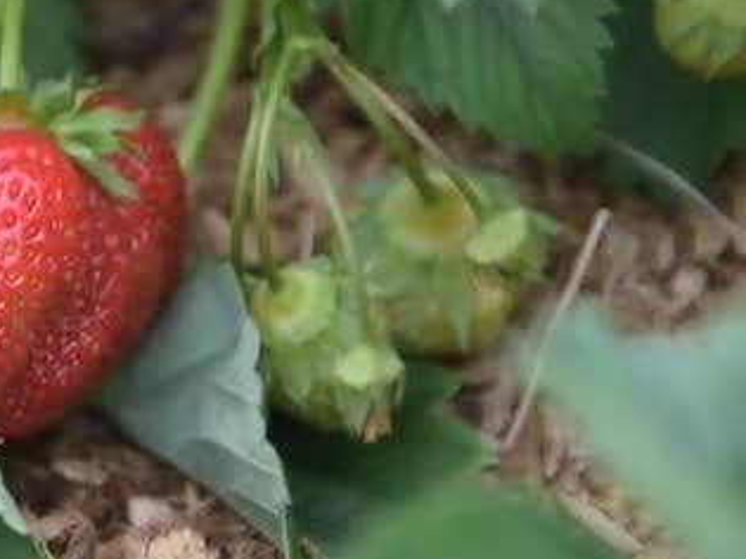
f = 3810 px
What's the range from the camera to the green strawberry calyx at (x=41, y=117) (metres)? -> 0.435 metres, roughly.
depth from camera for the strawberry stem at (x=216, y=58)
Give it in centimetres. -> Roughly 47.8 centimetres from the viewpoint.
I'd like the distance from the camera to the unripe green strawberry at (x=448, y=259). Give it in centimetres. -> Its depth is about 44.6 centimetres.
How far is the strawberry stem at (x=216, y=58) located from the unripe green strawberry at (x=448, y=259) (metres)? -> Straight line: 0.048 metres.
